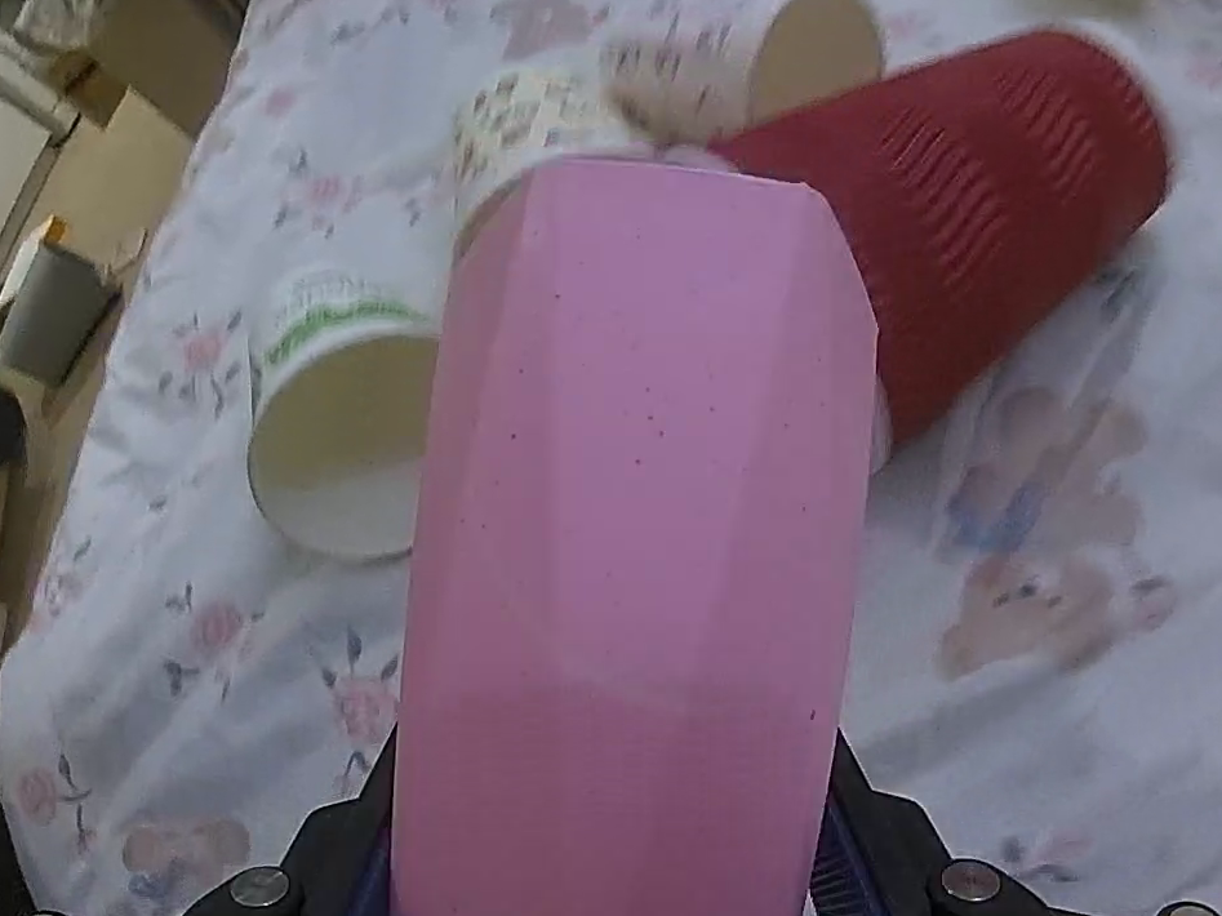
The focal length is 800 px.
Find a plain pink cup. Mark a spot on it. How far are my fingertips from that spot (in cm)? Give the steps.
Where the fingertips would meet: pixel (619, 749), depth ~ 12.9 cm
Plain pink cup: pixel (641, 507), depth ~ 8.2 cm
Forward = object depth - fingertip depth = 8.2 - 12.9 = -4.7 cm
Right of the fingertips ~ 0.2 cm
Down from the fingertips ~ -3.9 cm
Distance = sqrt(forward**2 + right**2 + down**2) = sqrt((-4.7)**2 + 0.2**2 + (-3.9)**2) = 6.1 cm
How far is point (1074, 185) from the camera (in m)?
0.14
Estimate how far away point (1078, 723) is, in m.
0.15
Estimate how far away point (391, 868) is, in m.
0.09
